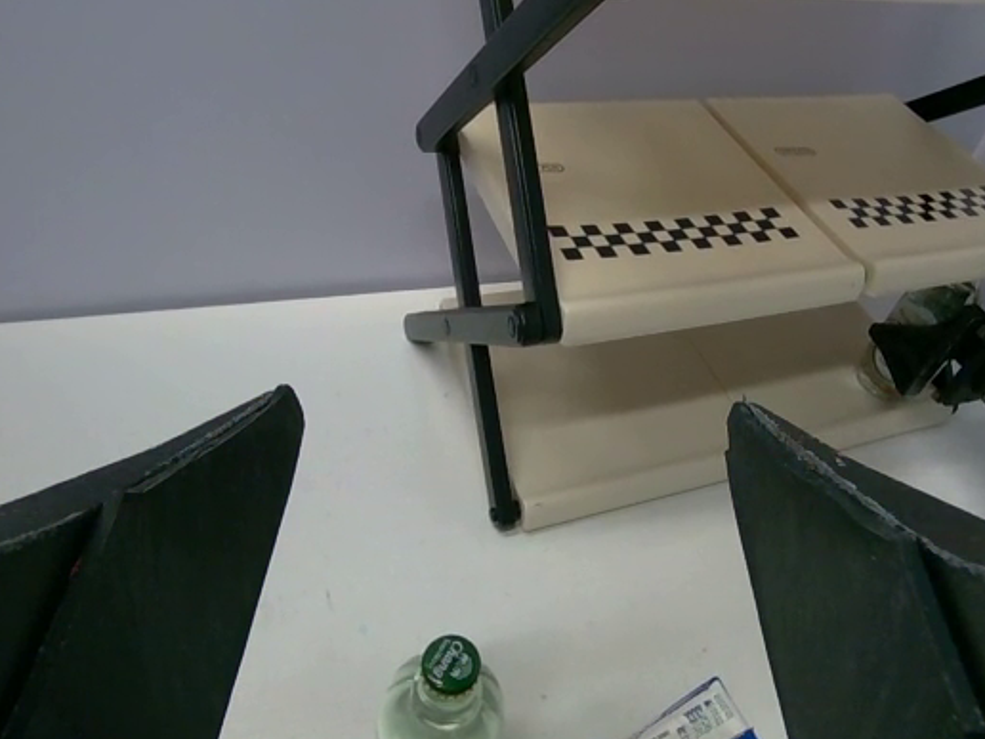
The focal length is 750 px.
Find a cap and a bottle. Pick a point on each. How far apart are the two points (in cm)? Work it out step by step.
Cap: at (453, 659), depth ≈ 33.6 cm
Bottle: at (440, 717), depth ≈ 33.3 cm
Difference in the image plane ≈ 2.6 cm
Depth difference = 33.6 - 33.3 = 0.3 cm
Total distance = √(difference in the image plane² + depth difference²) = √(2.6² + 0.3²) = 2.6 cm
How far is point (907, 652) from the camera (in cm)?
7.5
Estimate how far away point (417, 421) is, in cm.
64.7
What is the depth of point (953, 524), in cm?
8.6
